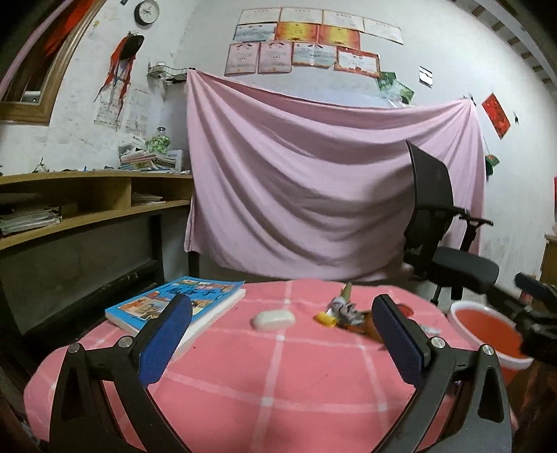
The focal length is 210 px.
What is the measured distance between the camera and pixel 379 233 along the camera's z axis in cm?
103.4

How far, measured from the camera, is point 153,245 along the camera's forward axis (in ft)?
3.92

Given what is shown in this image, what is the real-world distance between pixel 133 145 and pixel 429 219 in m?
1.38

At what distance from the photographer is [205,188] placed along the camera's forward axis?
1001 mm

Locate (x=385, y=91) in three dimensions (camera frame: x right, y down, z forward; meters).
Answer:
(0.610, -0.828, 0.916)

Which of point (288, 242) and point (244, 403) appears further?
point (288, 242)

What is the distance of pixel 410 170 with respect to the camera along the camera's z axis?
0.95m

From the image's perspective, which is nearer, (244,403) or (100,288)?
(244,403)

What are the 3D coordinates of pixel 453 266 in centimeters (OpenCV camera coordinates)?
(61.9, 11.3, 56.6)

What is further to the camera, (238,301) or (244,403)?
(238,301)

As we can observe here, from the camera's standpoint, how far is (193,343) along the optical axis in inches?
8.15

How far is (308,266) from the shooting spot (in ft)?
3.54

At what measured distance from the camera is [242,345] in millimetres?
219

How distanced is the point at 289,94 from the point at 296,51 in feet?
1.10

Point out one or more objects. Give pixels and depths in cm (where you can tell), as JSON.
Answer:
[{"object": "black office chair", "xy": [463, 267]}, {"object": "yellow scrap", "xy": [326, 319], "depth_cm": 27.9}, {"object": "wooden shelf", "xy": [87, 202]}, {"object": "white oval case", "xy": [273, 320], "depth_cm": 25.3}, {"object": "blue book", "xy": [200, 294], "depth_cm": 30.3}, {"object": "pink checked table", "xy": [279, 376], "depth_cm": 17.4}]

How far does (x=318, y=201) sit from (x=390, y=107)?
714mm

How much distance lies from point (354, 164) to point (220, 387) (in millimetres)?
1072

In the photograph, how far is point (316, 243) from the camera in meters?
1.05
